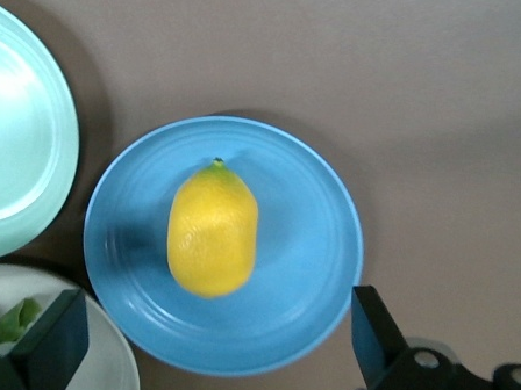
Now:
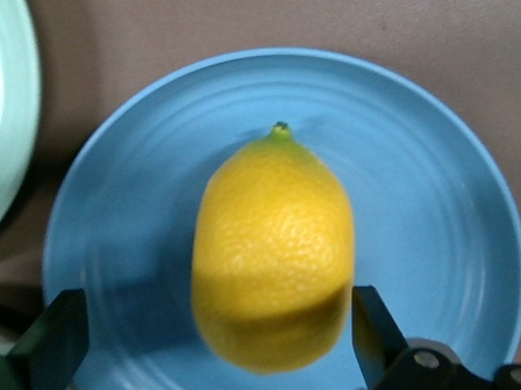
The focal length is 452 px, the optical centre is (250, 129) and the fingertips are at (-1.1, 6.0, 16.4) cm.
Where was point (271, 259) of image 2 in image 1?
[206, 236]
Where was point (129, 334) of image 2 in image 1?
[132, 276]
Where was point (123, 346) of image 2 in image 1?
[129, 283]
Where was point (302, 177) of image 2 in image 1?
[224, 191]
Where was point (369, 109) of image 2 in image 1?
[272, 146]
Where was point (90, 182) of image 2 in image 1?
[108, 192]
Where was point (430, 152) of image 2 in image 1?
[310, 171]
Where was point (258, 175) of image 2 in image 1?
[201, 191]
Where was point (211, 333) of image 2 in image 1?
[175, 273]
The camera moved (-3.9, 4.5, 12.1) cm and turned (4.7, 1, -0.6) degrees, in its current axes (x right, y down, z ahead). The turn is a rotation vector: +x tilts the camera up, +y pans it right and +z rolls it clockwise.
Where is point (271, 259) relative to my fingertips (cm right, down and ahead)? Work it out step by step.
Same point in image 1: (206, 236)
Lens distortion: small
With the camera's turn undone = (206, 236) rotated by (-4.7, -1, 0.6) degrees = (196, 276)
Shift in x = 196 - 271 = -75 px
Pixels from centre = 196 - 250 = -54 px
Depth = (focal length * move right - pixels from centre * move ahead) / shift = (452 * (-3.9) - (-54) * 12.1) / (-75) = (-1762.8 - (-653.4)) / (-75) = -1109.4 / (-75) = 14.8 cm
Right of the camera = (x - centre x) * depth / focal length = (271 - 250) * 14.8 / 452 = 0.7 cm
Down from the camera = (y - centre y) * depth / focal length = (259 - 129) * 14.8 / 452 = 4.3 cm
Offset = (right, down, depth) - fingertips = (0.7, 4.3, 14.8) - (-1.1, 6.0, 16.4) = (1.8, -1.7, -1.6) cm
Would the fingertips close on that exact spot? no
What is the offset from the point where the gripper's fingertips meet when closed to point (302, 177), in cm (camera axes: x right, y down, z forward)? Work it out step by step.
Same point in image 1: (224, 191)
Lens distortion: small
With the camera's turn undone = (224, 191) rotated by (-4.7, -1, 0.6) degrees = (215, 229)
Shift in x = 215 - 302 = -87 px
Pixels from centre = 215 - 250 = -35 px
Depth = (focal length * move right - pixels from centre * move ahead) / shift = (452 * (-3.9) - (-35) * 12.1) / (-87) = (-1762.8 - (-423.5)) / (-87) = -1339.3 / (-87) = 15.4 cm
Right of the camera = (x - centre x) * depth / focal length = (302 - 250) * 15.4 / 452 = 1.8 cm
Down from the camera = (y - centre y) * depth / focal length = (177 - 129) * 15.4 / 452 = 1.6 cm
Offset = (right, down, depth) - fingertips = (1.8, 1.6, 15.4) - (-1.1, 6.0, 16.4) = (2.9, -4.4, -1.0) cm
Would the fingertips close on that exact spot? no
